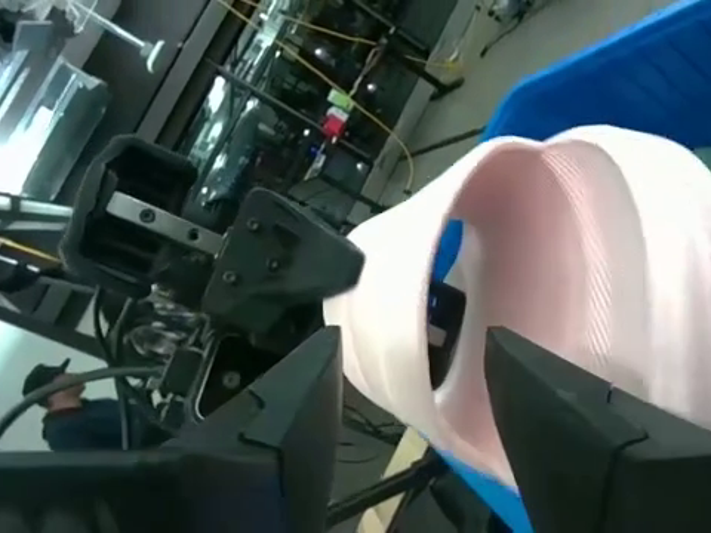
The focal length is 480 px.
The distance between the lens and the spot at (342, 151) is 16 feet.
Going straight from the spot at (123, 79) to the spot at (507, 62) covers 11 feet.
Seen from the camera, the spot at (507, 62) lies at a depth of 12 feet.
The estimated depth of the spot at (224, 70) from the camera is 15 feet.
